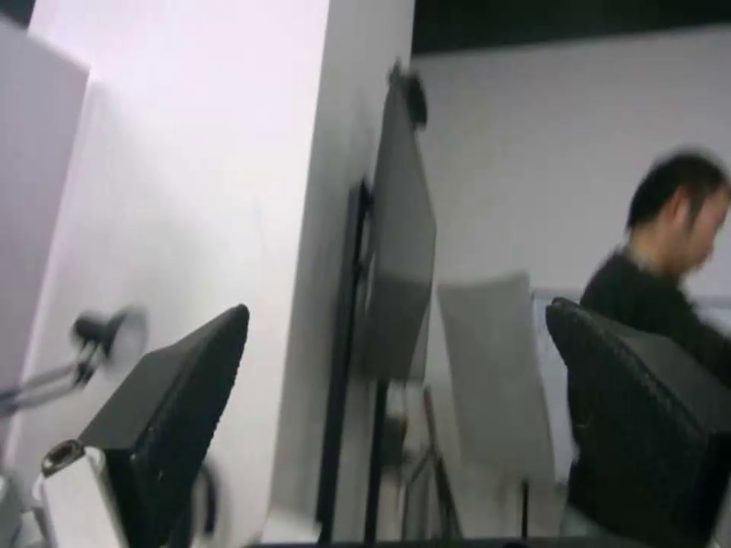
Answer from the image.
Q: Distance of point (256, 433) from the lens? Answer in a sentence.
A: Point (256, 433) sits 0.884 metres from the camera.
Q: Depth reading at point (359, 506)? Answer in a sentence.
A: The camera sees point (359, 506) at a depth of 1.369 metres.
Q: How far off is point (359, 506) from point (256, 433)? Answer in a sentence.
A: The Euclidean distance from point (256, 433) to point (359, 506) measures 0.647 metres.
Q: In the actual world, point (33, 201) is how far from point (84, 94)? Answer in a sentence.
A: distance from point (33, 201) to point (84, 94) is roughly 0.317 metres
Q: So how far away from us is point (493, 42) in this picture? Answer in a sentence.
A: Point (493, 42) is at a depth of 3.238 metres.
Q: For the log: distance between point (261, 100) and point (290, 522)? Answer in a sentence.
A: The vector from point (261, 100) to point (290, 522) has a length of 0.813 metres.
Q: Find the depth of point (33, 201). Answer in a sentence.
A: Point (33, 201) appears at a camera distance of 1.109 metres.
